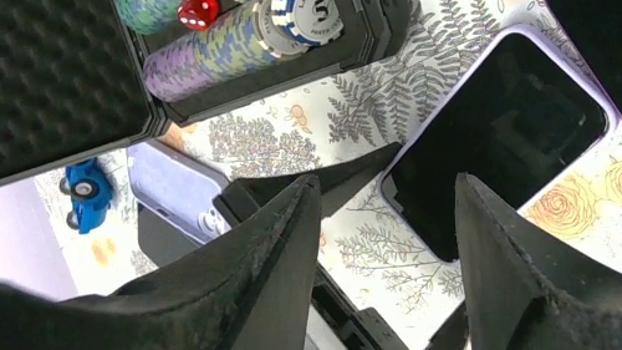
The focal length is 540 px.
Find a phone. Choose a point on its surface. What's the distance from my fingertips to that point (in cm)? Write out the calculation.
Where the fingertips would meet: pixel (386, 183), depth ≈ 14.9 cm
Phone: pixel (521, 117), depth ≈ 28.2 cm
Forward = object depth - fingertip depth = 28.2 - 14.9 = 13.3 cm
Right of the fingertips ≈ 7.0 cm
Down from the fingertips ≈ -1.8 cm
Total distance = sqrt(forward^2 + right^2 + down^2) = sqrt(13.3^2 + 7.0^2 + (-1.8)^2) = 15.1 cm
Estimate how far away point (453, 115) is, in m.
0.305
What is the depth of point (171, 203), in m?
0.529
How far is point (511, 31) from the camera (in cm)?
27.7
